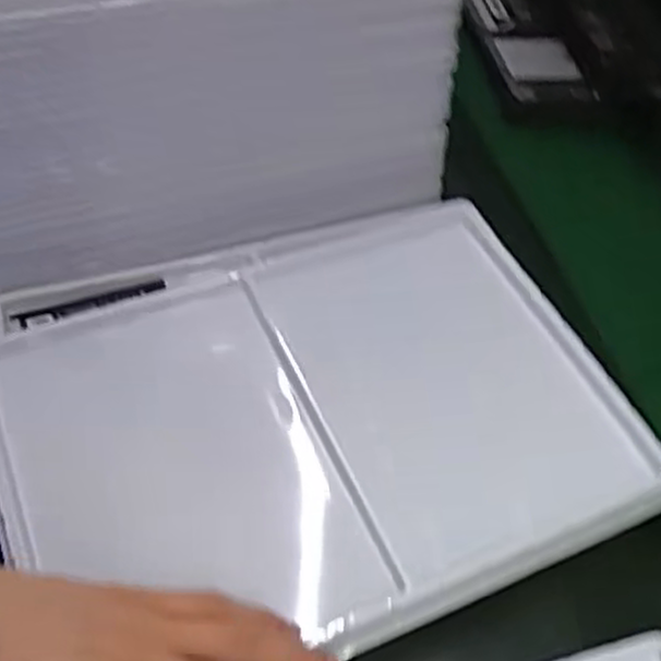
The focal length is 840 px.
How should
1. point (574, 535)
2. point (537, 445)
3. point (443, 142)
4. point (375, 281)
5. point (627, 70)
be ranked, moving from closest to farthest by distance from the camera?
1. point (574, 535)
2. point (537, 445)
3. point (375, 281)
4. point (443, 142)
5. point (627, 70)

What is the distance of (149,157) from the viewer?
0.544 metres

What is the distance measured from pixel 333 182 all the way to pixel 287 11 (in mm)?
129

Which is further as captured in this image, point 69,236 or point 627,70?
point 627,70

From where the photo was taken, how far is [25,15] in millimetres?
453

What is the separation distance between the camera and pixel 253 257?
0.548 m

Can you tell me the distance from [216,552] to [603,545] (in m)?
0.213

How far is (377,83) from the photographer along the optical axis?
55.4 cm

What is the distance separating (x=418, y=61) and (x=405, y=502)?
0.922ft

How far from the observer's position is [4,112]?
0.488m

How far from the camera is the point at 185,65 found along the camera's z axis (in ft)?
1.662

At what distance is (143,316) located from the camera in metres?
0.512

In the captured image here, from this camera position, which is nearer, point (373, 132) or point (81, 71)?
point (81, 71)

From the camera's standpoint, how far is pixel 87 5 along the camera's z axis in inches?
18.24

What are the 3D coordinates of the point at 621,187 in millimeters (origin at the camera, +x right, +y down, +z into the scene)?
(289, -142, 814)

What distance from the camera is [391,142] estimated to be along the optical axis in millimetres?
588

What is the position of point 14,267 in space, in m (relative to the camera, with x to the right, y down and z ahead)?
(-0.187, -0.037, 0.542)

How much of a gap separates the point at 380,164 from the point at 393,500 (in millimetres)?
242

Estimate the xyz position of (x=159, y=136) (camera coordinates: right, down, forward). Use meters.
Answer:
(-0.101, -0.117, 0.538)

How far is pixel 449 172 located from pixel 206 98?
7.81 inches

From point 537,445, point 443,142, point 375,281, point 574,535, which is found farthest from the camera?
point 443,142

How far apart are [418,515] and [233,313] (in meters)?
0.161

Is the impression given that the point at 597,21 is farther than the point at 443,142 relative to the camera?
Yes
